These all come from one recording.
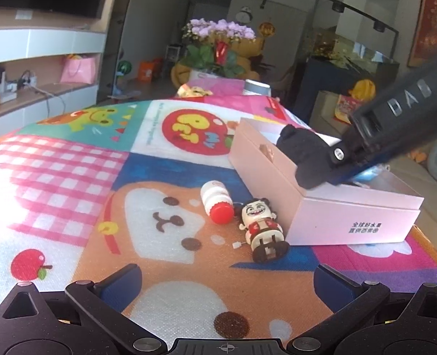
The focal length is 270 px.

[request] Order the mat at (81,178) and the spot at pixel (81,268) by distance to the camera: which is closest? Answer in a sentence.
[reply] I'd say the spot at pixel (81,268).
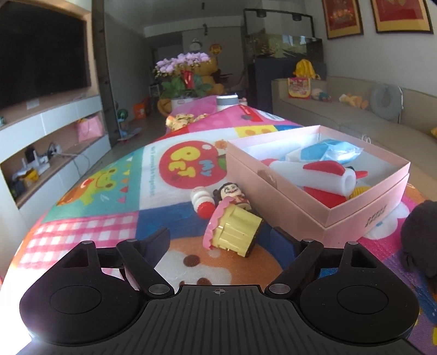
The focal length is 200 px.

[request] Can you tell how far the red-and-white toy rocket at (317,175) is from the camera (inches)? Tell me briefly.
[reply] Looks like 7.6 inches.
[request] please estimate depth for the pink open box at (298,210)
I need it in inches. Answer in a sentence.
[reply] Its depth is about 6.5 inches.
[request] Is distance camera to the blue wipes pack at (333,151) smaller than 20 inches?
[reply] Yes
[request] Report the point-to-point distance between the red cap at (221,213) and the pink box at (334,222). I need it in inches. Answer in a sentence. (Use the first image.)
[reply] My estimate is 4.2 inches.
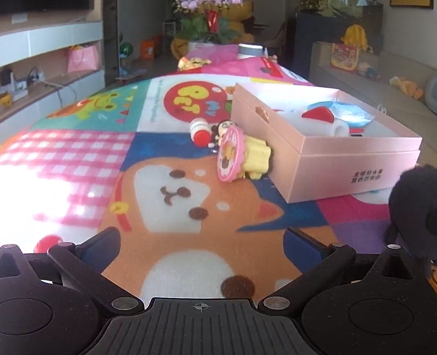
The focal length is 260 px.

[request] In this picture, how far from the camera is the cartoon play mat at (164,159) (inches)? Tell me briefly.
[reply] 11.4 inches, roughly.
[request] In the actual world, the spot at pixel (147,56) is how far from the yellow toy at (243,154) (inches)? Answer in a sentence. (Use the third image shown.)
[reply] I'd say 171.2 inches.
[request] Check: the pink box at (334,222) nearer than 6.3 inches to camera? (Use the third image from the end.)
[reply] No
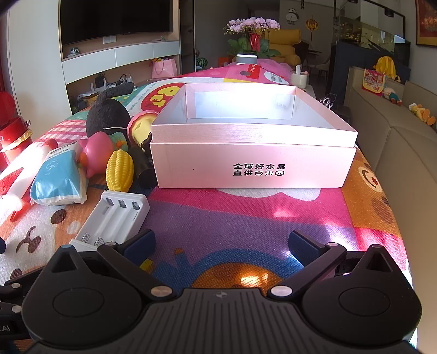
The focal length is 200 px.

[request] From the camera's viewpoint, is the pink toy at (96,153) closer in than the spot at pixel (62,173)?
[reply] No
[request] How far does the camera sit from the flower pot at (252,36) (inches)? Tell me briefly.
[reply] Roughly 44.2 inches.
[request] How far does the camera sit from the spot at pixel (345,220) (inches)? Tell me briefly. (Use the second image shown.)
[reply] 5.6 inches, roughly.
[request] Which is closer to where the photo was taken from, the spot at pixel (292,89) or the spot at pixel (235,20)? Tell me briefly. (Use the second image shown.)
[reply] Going with the spot at pixel (292,89).
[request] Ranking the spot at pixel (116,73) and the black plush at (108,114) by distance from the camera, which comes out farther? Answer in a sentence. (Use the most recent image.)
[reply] I'd go with the spot at pixel (116,73).
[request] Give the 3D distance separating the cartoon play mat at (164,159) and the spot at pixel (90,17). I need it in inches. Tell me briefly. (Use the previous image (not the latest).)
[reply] Close to 102.1 inches.
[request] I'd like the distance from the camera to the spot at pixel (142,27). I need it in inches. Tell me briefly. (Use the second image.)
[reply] About 153.3 inches from the camera.
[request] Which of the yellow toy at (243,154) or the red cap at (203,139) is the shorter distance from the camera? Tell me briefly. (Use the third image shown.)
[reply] The yellow toy, it seems.
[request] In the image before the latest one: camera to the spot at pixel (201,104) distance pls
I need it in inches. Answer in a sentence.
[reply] I'd estimate 16.4 inches.
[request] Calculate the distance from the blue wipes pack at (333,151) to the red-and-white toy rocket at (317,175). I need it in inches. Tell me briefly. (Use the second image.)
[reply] Roughly 2.8 inches in a straight line.
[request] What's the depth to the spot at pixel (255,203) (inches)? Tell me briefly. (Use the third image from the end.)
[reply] About 9.5 inches.
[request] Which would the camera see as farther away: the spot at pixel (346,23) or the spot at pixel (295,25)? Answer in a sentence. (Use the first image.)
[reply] I'd go with the spot at pixel (295,25).
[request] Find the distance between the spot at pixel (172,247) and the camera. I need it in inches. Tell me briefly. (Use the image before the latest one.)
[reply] Roughly 7.2 inches from the viewpoint.
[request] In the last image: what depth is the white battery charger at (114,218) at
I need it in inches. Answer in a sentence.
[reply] I'd estimate 6.2 inches.
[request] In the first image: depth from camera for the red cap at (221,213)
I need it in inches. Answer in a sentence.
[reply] It's 9.2 inches away.
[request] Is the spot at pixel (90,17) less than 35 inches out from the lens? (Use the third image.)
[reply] No
